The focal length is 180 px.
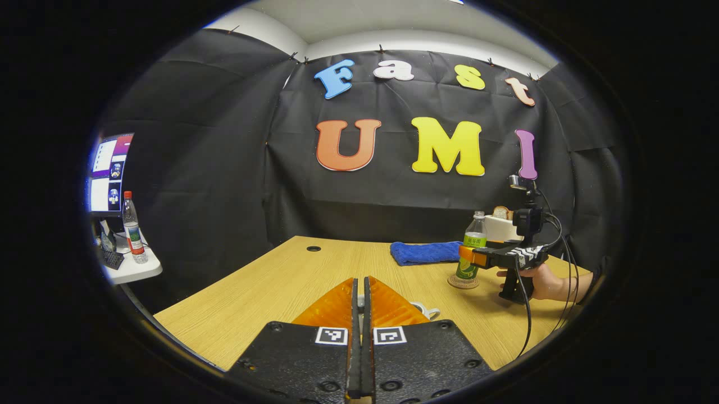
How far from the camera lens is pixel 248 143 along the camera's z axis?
69.1 cm

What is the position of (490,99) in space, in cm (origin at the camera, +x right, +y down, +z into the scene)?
(70.8, -65.5, 60.2)

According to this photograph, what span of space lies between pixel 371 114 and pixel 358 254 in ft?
2.328

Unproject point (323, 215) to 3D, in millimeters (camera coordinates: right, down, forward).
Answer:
(-164, 47, 786)

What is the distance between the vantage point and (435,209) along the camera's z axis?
0.693 m

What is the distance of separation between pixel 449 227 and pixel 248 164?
37.80 inches

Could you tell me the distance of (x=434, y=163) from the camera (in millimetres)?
695

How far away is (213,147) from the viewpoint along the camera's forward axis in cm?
52.8

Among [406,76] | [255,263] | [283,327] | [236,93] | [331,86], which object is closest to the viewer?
[283,327]

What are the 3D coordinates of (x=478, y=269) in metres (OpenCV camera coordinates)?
(0.357, 0.218, 0.421)

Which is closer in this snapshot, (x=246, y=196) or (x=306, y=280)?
(x=306, y=280)

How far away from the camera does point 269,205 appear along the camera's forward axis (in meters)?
0.809

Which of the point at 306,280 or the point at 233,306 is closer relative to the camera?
the point at 233,306

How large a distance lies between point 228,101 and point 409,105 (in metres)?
0.874

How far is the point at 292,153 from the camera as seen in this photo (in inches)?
31.23

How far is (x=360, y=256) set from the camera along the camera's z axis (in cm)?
58.0

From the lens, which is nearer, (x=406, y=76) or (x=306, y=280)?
(x=306, y=280)

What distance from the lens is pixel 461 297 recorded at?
0.298 metres

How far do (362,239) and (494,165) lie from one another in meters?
0.717

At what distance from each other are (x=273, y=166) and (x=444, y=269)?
0.884m

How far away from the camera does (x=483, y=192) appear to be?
25.48 inches

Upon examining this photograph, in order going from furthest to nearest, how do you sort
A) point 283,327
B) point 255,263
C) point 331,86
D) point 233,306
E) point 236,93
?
point 331,86
point 236,93
point 255,263
point 233,306
point 283,327

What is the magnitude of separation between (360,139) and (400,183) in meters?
0.291
